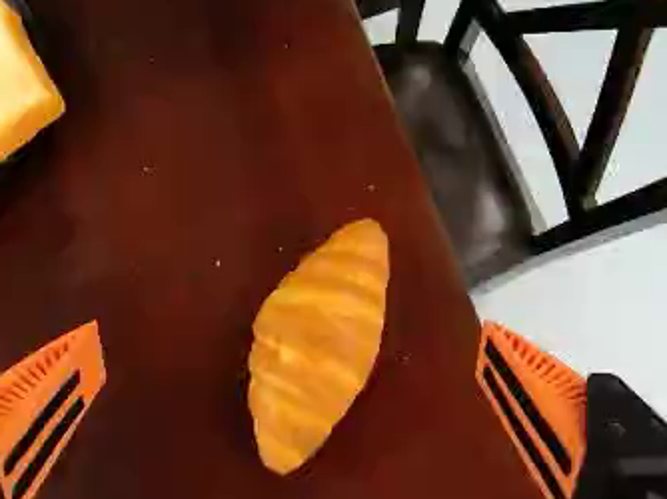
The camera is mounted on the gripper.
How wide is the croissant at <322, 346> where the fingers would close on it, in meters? 0.066 meters
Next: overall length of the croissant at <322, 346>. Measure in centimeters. 12.7 centimeters
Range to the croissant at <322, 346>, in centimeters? 23.9 centimeters
